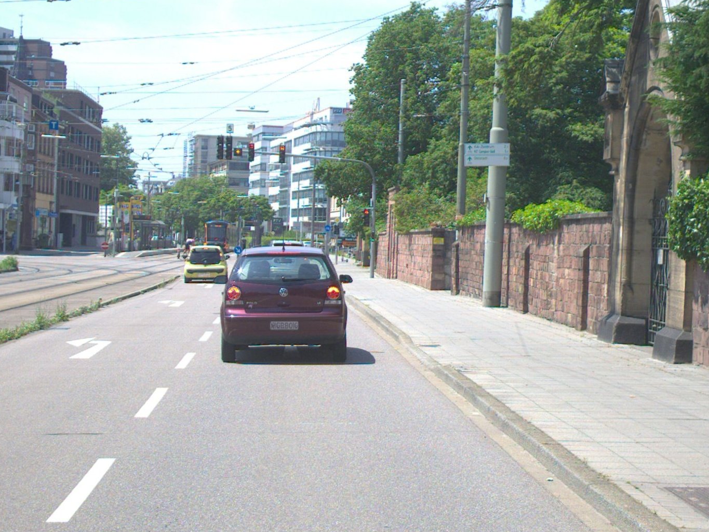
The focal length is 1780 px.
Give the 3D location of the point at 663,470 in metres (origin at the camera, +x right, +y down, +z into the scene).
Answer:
(1.96, 1.29, 11.29)

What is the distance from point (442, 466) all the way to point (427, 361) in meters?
10.3

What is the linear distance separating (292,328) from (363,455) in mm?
9133

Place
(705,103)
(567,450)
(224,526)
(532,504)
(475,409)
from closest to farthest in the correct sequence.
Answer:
(224,526)
(532,504)
(567,450)
(475,409)
(705,103)

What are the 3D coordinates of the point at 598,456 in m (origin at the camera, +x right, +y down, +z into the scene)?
(1.62, 1.26, 11.83)

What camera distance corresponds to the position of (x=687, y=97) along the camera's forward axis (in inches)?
837

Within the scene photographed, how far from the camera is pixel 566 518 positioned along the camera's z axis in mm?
9863

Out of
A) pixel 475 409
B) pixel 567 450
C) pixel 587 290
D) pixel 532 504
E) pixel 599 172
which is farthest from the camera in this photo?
pixel 599 172

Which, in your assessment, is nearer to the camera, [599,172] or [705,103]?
[705,103]

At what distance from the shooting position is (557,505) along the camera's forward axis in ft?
33.9

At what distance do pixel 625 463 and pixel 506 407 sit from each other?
3.90 metres

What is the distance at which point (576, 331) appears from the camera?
2814cm

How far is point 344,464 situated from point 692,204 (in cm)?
1004

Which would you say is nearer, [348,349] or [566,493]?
[566,493]

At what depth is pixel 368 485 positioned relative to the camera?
11129 mm

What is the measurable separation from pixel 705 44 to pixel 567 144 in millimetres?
58239

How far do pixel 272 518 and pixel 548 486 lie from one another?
2219 millimetres

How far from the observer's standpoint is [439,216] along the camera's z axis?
210 ft

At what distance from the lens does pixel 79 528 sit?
9.36m

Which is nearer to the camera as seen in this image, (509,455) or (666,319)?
(509,455)

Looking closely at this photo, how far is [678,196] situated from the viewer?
84.1 feet

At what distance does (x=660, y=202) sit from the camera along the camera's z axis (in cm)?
2561

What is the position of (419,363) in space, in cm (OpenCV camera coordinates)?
(81, 120, 2197)
